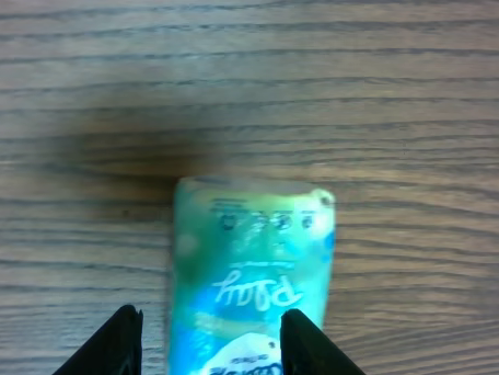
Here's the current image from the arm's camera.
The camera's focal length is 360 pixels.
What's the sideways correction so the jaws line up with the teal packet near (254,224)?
1.0 cm to the right

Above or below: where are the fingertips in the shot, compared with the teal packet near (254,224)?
below

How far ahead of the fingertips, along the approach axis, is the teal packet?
2.1 cm

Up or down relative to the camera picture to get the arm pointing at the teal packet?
up

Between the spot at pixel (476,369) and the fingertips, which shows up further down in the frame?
the spot at pixel (476,369)

